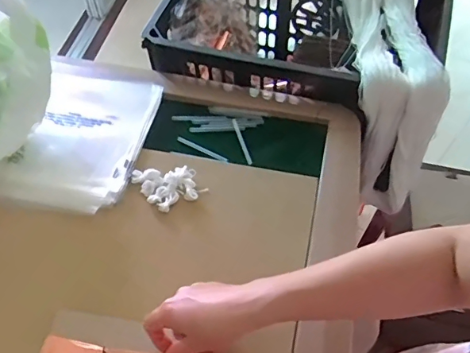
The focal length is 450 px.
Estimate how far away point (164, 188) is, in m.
0.566
